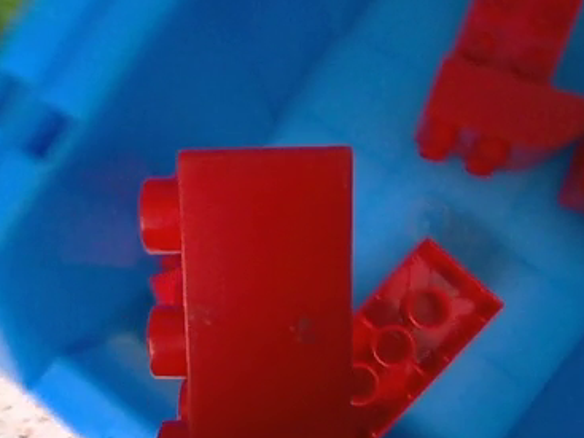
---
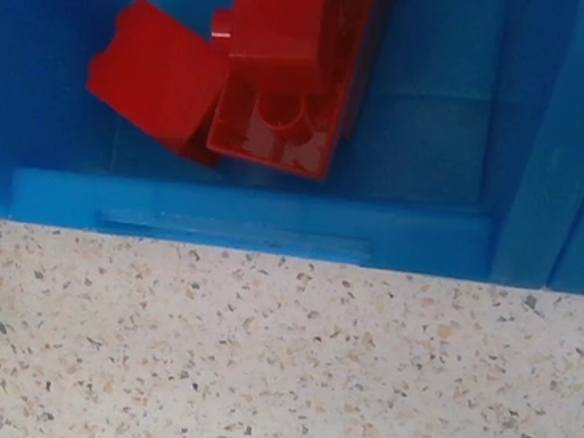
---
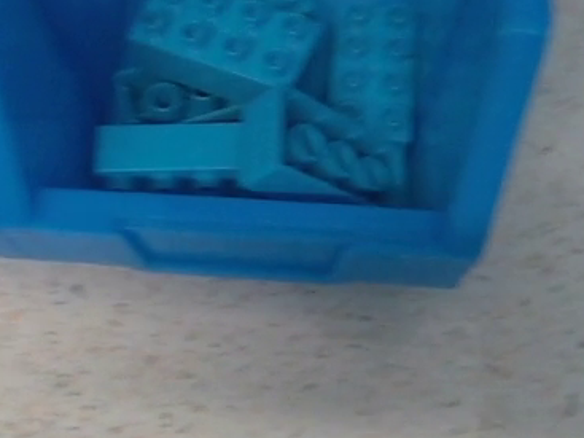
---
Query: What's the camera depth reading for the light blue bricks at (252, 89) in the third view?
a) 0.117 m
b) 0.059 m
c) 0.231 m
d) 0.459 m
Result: c
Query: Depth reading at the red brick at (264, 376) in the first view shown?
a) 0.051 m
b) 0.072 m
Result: b
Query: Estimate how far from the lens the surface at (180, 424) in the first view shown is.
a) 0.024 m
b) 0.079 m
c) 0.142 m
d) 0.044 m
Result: b
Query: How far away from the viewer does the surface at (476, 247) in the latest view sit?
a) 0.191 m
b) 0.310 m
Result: a
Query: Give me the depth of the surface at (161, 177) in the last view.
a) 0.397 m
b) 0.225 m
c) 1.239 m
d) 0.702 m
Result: b
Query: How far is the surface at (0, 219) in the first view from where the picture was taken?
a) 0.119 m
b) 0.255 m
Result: a
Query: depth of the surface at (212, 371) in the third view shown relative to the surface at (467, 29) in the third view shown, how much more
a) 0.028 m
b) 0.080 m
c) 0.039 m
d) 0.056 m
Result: c
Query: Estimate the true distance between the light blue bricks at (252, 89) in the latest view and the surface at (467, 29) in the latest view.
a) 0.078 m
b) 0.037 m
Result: a
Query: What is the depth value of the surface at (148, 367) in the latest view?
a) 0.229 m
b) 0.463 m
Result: a
